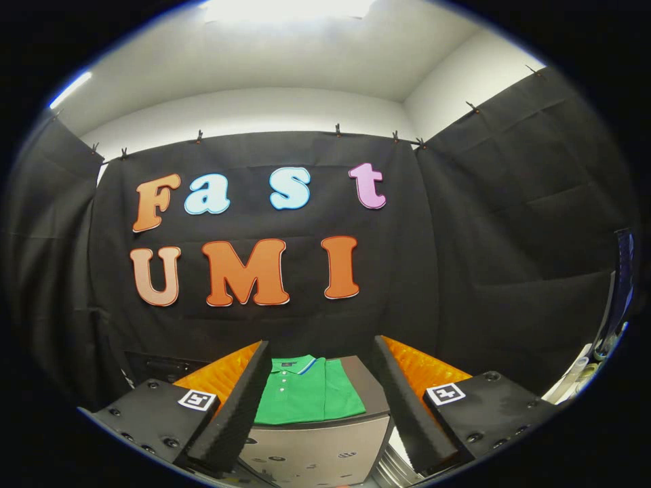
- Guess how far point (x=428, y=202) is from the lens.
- It's roughly 55.5 inches from the lens.
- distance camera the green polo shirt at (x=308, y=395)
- Estimated at 15.1 inches.
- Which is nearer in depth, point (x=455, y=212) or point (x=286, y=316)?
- That's point (x=286, y=316).
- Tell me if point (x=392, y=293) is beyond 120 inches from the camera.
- nope
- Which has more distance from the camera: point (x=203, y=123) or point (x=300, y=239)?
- Point (x=203, y=123).
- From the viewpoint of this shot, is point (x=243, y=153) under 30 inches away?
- nope
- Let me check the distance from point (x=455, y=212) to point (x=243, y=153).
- Around 54.1 inches, point to point.
